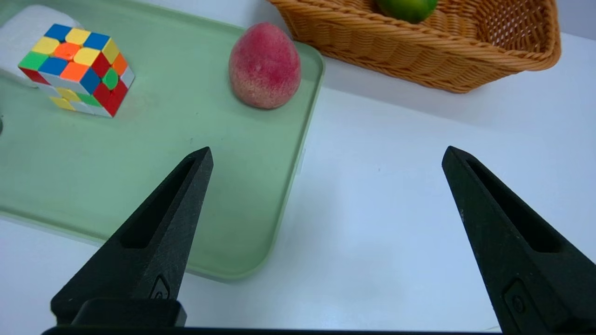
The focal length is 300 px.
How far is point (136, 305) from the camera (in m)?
0.057
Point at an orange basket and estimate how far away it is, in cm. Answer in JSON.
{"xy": [491, 50], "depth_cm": 26.6}
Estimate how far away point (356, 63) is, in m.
0.353
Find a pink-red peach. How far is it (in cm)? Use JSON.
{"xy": [263, 65], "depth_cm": 26.5}
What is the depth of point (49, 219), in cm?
25.6
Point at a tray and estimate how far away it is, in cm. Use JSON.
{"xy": [85, 163], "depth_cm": 27.9}
